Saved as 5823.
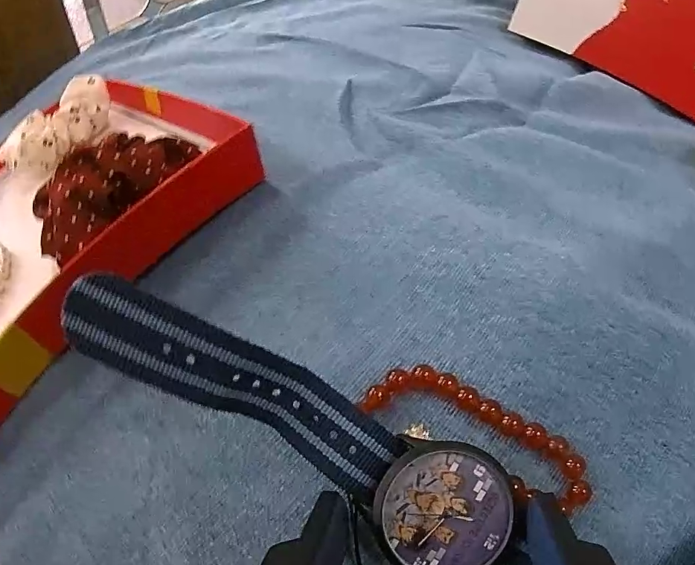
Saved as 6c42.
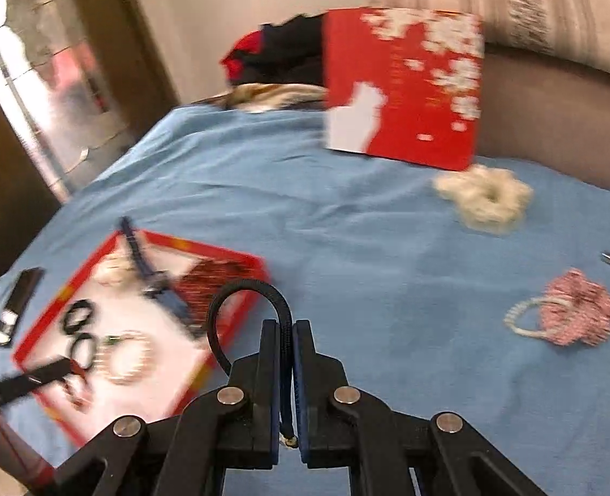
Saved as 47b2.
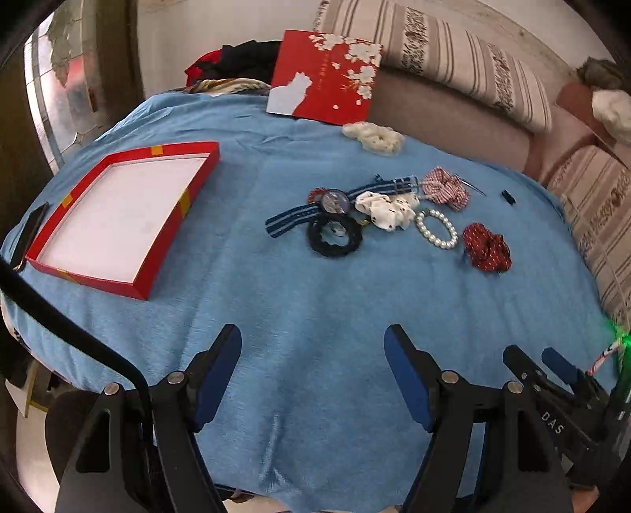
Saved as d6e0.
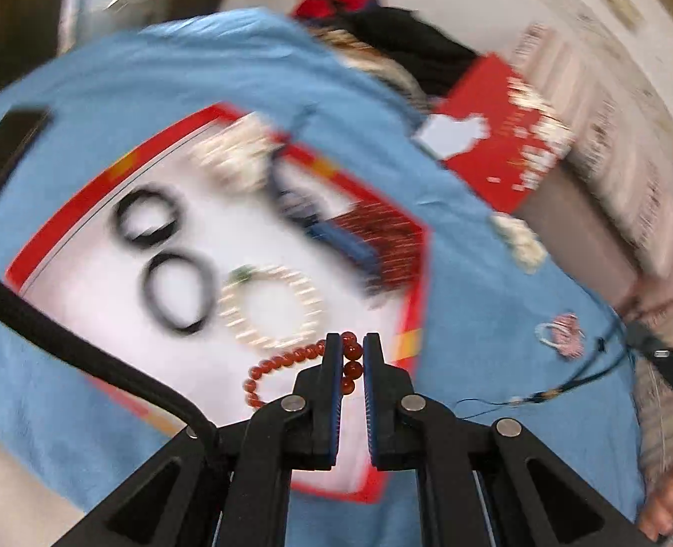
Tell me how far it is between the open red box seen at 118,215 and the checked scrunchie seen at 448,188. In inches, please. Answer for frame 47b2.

Approx. 18.7 inches

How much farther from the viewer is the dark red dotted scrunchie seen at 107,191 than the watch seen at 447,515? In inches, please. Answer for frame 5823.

Approx. 2.3 inches

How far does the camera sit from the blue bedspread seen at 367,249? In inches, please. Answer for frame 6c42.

Approx. 14.2 inches

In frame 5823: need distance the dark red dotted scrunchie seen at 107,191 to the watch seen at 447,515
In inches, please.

Approx. 6.5 inches

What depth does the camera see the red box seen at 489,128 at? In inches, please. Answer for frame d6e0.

Approx. 17.6 inches

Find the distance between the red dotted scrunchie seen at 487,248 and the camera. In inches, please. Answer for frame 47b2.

Approx. 10.2 inches

